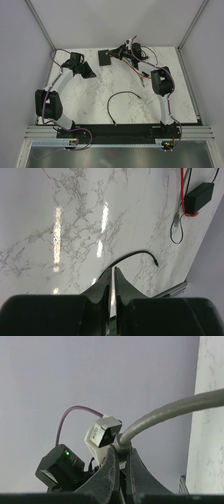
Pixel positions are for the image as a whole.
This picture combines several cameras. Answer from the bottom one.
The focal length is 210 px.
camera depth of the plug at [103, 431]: 0.323 m.
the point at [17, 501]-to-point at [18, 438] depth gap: 0.757 m.
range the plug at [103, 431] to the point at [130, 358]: 0.399 m.
